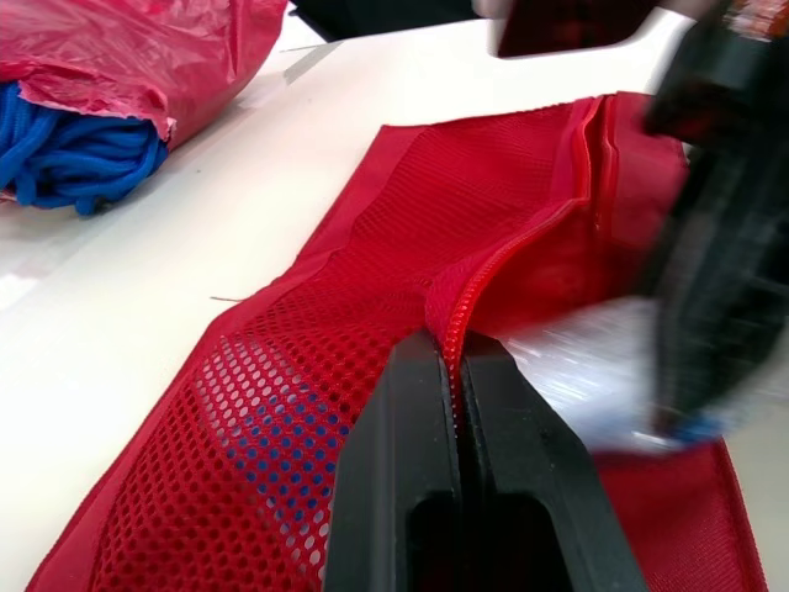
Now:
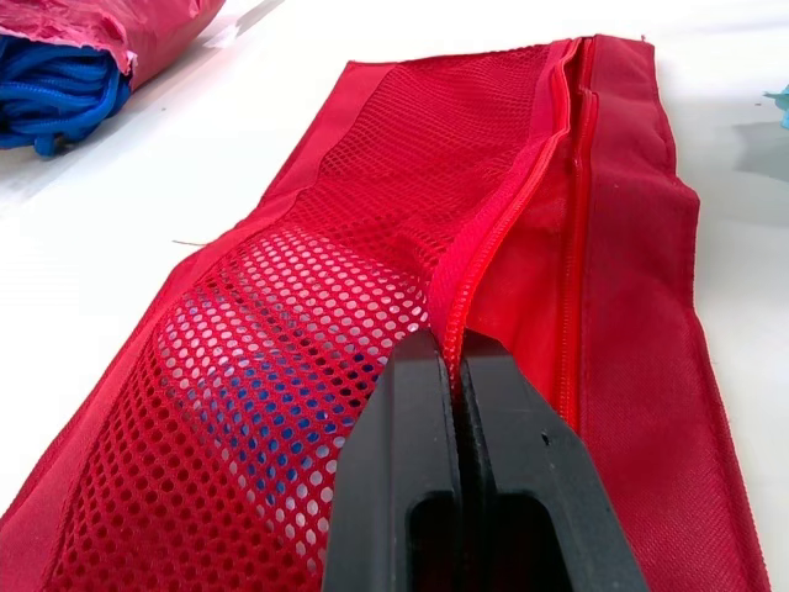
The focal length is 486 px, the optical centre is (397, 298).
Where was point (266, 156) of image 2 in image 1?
[296, 223]
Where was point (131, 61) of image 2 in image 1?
[170, 127]
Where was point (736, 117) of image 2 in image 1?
hidden
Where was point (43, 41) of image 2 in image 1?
[92, 114]
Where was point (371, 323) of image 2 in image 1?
hidden
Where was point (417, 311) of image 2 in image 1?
hidden
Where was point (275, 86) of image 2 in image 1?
[305, 151]
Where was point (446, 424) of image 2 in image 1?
on the gripper
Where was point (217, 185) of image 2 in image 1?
[247, 253]
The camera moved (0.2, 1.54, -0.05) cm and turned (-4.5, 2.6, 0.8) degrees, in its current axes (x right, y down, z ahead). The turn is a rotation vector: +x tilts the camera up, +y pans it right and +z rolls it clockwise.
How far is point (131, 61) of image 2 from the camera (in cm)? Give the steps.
Same point in image 1: (170, 127)
Lens distortion: small
With the camera's turn undone = (170, 127) rotated by (4.5, -2.6, -0.8) degrees = (132, 82)
Disparity in y = 82 - 61 = 21 px
Pixels from centre = 82 - 298 = -216 px
Depth = (focal length × move down - pixels from centre × move ahead) / disparity = (486 × 1.54 - (-216) × (-0.05)) / 21 = (748.44 - 10.8) / 21 = 737.64 / 21 = 35.1 cm
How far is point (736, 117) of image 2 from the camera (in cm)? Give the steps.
Same point in image 1: hidden, so can't triangulate
Depth by eye ≈ 20.1 cm
